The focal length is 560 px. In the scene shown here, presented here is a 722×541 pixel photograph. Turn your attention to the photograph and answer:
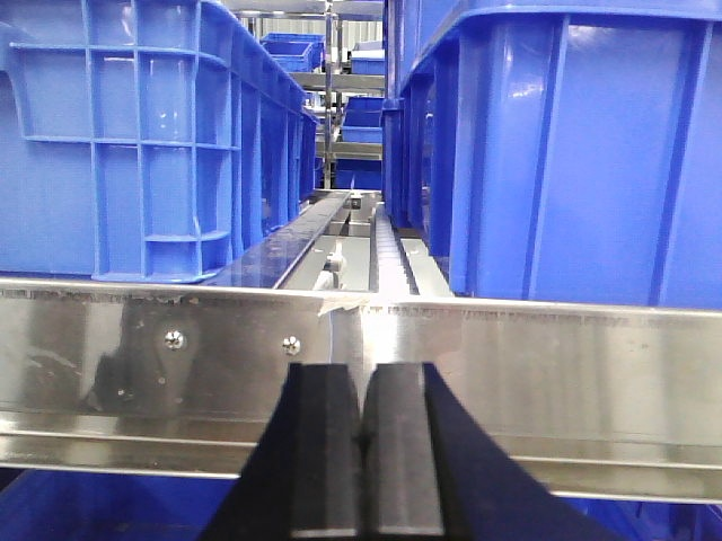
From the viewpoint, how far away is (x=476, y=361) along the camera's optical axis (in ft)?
0.867

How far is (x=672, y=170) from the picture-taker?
275mm

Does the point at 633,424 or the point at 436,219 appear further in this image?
the point at 436,219

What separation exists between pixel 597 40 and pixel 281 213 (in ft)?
1.381

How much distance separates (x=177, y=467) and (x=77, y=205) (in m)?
0.155

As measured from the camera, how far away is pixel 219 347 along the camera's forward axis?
0.869ft

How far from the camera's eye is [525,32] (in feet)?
0.877

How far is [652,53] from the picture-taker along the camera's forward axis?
0.265 meters

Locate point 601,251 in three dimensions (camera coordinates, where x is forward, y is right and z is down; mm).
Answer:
(286, 121, -1)

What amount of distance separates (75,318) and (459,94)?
0.225 meters

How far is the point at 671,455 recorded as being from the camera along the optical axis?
10.62 inches

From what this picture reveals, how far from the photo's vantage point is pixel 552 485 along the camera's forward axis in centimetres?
26.5

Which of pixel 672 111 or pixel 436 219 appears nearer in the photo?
pixel 672 111

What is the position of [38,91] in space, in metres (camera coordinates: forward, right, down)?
(0.305, -0.174, -0.087)

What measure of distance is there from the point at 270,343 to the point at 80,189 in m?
0.147

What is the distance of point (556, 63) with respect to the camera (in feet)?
0.868

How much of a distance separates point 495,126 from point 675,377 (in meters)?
0.146

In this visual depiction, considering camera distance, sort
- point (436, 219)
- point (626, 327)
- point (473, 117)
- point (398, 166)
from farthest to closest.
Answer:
1. point (398, 166)
2. point (436, 219)
3. point (473, 117)
4. point (626, 327)

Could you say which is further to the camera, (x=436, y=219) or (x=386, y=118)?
(x=386, y=118)

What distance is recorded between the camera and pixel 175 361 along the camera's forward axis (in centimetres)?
26.6

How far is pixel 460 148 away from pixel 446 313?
10.2 cm

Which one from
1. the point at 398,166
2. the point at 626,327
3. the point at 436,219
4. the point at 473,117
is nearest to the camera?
the point at 626,327

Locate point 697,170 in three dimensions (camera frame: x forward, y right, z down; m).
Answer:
(0.275, 0.162, -0.040)
